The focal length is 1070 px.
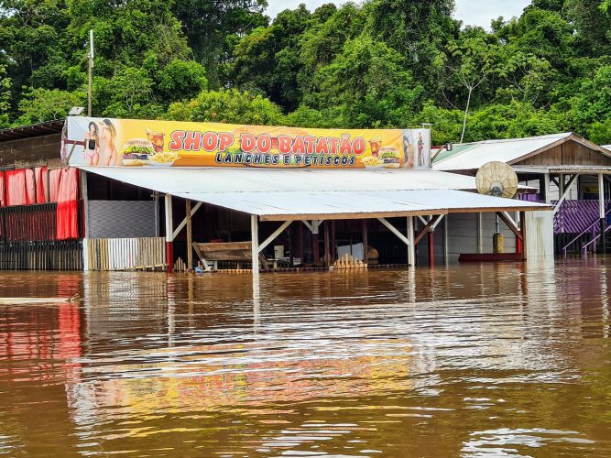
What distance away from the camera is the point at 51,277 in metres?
26.8

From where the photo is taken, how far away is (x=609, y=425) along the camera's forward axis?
22.6 ft

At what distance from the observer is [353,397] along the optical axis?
7.96 meters

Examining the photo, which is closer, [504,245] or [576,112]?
[504,245]

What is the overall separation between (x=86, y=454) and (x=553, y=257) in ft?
93.0

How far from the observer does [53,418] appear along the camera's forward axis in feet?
24.4

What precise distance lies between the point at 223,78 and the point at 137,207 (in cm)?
3475

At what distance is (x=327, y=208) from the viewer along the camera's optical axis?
88.3 ft

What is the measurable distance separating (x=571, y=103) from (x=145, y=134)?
26.4 meters

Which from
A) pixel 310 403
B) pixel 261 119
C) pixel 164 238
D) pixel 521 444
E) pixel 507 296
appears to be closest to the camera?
pixel 521 444

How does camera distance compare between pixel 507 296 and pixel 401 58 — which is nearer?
pixel 507 296

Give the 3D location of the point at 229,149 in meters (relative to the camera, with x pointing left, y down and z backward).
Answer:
(2.34, -2.44, -32.94)

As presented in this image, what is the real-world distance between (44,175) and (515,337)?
922 inches

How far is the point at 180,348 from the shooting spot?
35.6 ft

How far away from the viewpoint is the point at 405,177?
116 ft

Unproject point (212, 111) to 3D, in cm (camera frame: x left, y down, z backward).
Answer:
(388, -488, -4444)

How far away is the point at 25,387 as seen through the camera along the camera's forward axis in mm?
8664

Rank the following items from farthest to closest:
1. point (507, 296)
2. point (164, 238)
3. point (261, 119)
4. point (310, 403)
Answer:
point (261, 119) → point (164, 238) → point (507, 296) → point (310, 403)

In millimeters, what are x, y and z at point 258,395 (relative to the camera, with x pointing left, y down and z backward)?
(354, 1261, -8125)

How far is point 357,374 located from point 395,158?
93.0 ft

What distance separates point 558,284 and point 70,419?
1384 cm

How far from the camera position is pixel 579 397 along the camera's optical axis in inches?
308

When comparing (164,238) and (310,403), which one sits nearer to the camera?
(310,403)
